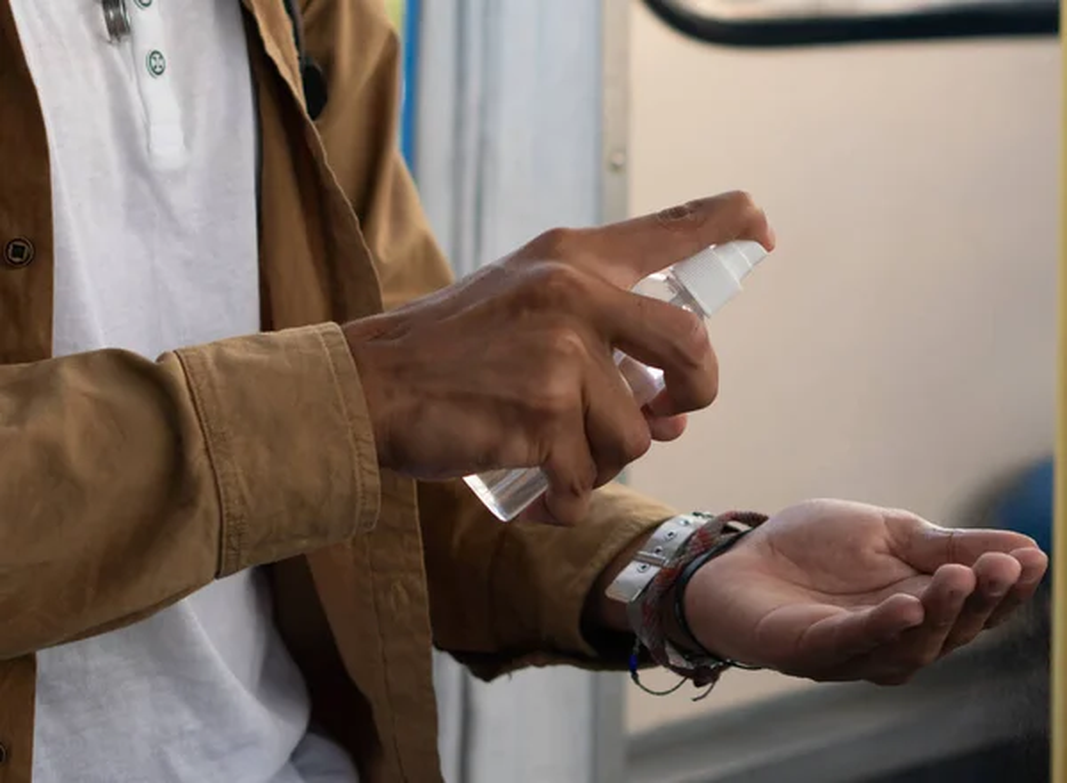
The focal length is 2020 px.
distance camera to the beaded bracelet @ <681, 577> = 98.0 cm
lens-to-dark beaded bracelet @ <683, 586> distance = 97.6 cm
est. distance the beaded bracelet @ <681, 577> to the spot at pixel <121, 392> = 31.4 cm
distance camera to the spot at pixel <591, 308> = 78.6 cm
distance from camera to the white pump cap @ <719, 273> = 82.9 cm
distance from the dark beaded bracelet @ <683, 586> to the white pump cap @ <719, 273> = 20.5 cm
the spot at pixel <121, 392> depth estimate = 78.8 cm
